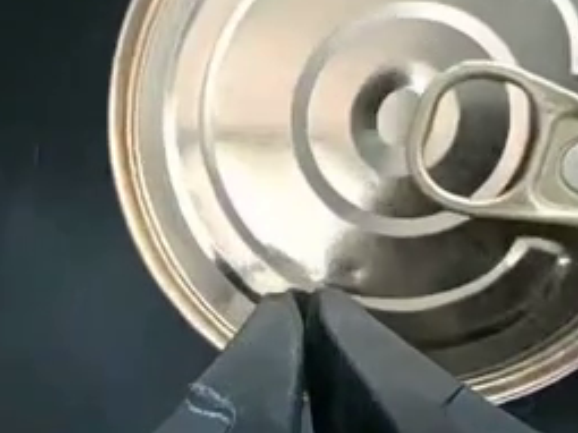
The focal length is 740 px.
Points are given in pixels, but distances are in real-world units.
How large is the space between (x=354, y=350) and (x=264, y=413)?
0.019m

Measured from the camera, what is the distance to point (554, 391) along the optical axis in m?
0.145

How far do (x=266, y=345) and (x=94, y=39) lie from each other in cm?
10.9

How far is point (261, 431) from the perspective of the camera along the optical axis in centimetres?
6.6

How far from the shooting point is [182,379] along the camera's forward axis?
0.166 m

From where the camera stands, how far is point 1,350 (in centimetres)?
17.8

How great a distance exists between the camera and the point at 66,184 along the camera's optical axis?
0.564 ft

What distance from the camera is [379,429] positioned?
0.238 ft

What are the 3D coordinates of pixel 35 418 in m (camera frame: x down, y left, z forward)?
(0.049, 0.062, 0.176)

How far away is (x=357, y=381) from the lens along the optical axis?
0.262 feet

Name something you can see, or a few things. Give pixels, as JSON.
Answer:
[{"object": "silver pull-tab can", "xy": [422, 98]}]

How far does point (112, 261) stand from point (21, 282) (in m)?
0.025

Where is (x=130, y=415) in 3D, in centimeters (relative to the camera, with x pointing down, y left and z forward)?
(4.6, 3.7, 17.0)

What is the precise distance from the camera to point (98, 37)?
6.64 inches
